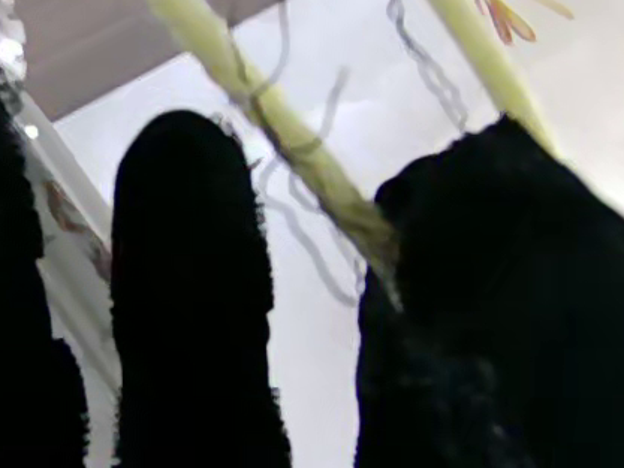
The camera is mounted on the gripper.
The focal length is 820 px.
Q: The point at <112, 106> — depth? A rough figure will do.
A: 57 cm
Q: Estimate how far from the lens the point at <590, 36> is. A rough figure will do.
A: 75 cm
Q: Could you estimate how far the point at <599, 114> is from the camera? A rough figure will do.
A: 73 cm
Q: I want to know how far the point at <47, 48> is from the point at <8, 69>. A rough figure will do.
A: 16 cm
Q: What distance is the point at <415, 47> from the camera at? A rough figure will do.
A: 70 cm
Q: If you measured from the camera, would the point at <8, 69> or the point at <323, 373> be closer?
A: the point at <8, 69>
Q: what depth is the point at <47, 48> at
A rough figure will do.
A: 42 cm
